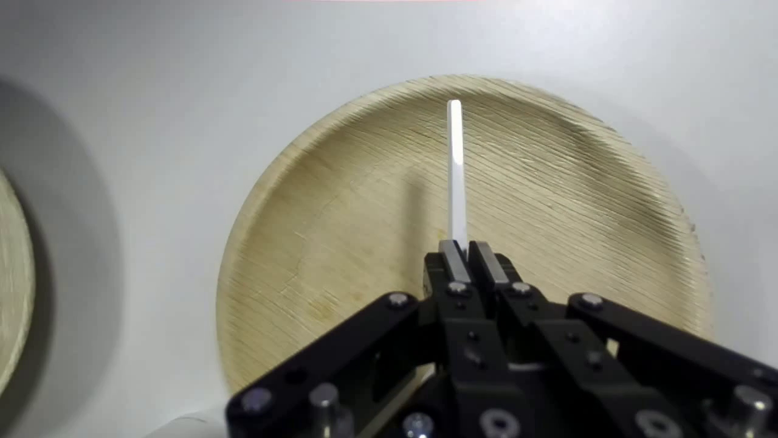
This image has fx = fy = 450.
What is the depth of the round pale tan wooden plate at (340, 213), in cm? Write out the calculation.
Actual size ~ 22.3 cm
Edge pixels: (225, 248), (673, 195)
Size in the image = sqrt((673 - 225)**2 + (248 - 195)**2) = 451 px
Distance from the camera = focal length * actual size / size in the image = 450 * 22.3 / 451 = 22.3 cm
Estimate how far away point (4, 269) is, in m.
0.277
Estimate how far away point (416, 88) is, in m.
0.220
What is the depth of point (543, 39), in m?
0.245
